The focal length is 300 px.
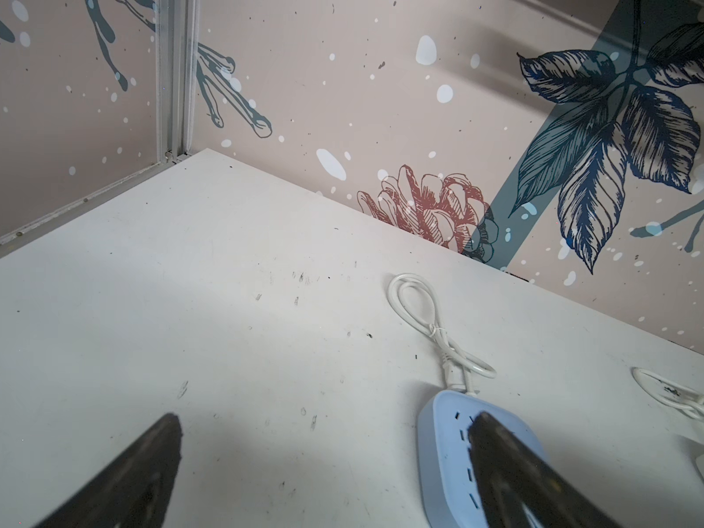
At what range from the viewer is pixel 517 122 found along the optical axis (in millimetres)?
468

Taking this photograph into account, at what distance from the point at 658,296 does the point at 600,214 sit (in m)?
0.208

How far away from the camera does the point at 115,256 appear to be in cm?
26.3

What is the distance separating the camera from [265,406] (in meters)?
0.222

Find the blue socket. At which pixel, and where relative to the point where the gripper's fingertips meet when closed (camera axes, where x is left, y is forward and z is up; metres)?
(447,456), offset (-0.076, 0.123, -0.077)

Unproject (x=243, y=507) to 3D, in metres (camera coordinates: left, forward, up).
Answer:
(0.065, 0.175, -0.136)

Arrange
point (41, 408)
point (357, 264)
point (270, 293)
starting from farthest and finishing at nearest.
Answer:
point (357, 264), point (270, 293), point (41, 408)

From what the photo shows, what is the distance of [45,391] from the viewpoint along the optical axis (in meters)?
0.172

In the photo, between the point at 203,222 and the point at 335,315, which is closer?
the point at 335,315

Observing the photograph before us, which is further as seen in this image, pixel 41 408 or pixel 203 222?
pixel 203 222

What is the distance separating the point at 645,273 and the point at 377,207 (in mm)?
483

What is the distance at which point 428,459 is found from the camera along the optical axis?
0.743ft

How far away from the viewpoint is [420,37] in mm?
419

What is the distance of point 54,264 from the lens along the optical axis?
23.3 centimetres

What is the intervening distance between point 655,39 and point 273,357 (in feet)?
1.935

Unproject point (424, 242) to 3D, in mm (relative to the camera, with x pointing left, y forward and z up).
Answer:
(-125, 532, 36)

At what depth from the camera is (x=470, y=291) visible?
464mm

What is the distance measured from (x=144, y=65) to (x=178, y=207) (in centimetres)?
22.0
